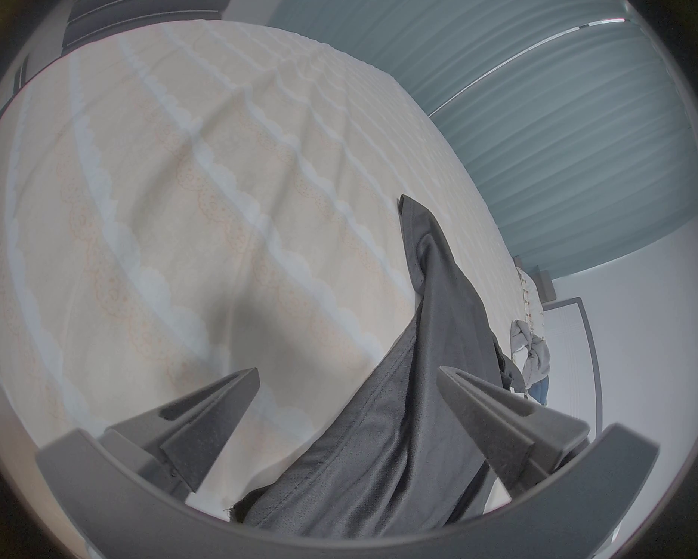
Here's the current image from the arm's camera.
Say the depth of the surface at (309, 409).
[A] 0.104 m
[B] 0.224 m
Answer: A
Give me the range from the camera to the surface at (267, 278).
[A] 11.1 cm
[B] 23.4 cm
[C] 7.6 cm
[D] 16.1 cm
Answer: A
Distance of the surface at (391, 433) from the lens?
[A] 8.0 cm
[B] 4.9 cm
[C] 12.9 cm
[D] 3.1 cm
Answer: C
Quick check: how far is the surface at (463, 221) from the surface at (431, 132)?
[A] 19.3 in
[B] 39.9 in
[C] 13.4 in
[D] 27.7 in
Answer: A
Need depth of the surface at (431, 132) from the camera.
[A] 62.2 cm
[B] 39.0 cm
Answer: A
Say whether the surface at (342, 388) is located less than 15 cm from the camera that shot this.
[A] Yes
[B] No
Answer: A
